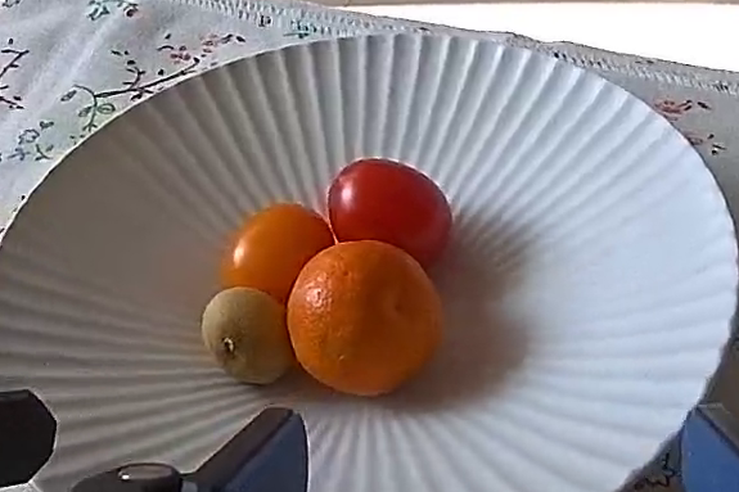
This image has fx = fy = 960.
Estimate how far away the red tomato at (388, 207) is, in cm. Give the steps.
Physical size ≈ 3.6 cm
Opposite edges: (329, 189), (450, 227)
Size in pixels = √((450 − 329)² + (227 − 189)²) = 127 px
Depth = focal length × physical size / size in pixels = 960 × 3.6 / 127 = 27.2 cm
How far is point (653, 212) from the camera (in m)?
0.267
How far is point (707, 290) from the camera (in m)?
0.234
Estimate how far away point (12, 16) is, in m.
0.404
